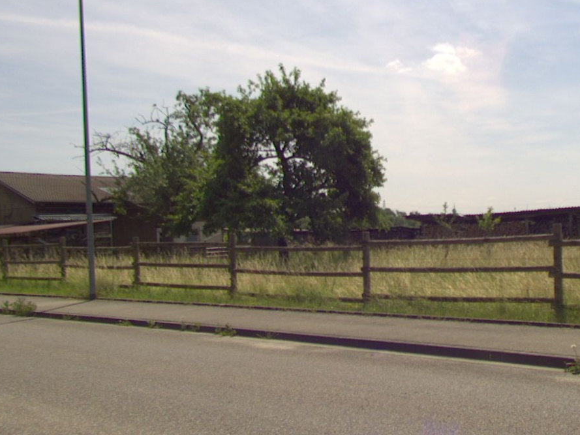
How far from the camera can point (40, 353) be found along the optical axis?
10.1m

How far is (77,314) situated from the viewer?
48.5 feet

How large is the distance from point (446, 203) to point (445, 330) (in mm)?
12285

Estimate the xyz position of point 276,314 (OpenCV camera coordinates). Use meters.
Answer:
(-0.22, 1.79, 12.40)

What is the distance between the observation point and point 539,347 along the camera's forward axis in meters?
7.93

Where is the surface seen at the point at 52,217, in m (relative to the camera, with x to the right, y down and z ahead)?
(-14.38, 0.05, 42.50)

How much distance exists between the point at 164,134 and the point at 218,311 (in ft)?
78.8

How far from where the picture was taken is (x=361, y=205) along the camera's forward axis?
27.6 m

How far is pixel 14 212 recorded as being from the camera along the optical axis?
151 ft

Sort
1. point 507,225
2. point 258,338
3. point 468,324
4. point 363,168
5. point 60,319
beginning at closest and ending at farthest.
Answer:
point 468,324
point 258,338
point 60,319
point 363,168
point 507,225

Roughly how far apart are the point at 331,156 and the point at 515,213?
1426cm

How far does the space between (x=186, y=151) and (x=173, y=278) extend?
47.9ft

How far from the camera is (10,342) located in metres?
11.3

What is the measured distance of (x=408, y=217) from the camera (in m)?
39.9

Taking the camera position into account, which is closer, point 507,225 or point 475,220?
point 507,225

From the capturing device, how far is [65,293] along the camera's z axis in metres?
18.4

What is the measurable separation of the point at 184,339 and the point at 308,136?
15208 millimetres

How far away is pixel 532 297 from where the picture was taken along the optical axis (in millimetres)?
10155

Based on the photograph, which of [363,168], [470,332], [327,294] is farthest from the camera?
[363,168]

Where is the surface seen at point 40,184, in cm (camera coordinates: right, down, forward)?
(-1708, -221, 4828)

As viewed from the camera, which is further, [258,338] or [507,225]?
[507,225]

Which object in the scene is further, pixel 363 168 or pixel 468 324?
pixel 363 168

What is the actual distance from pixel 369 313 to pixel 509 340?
3425 mm
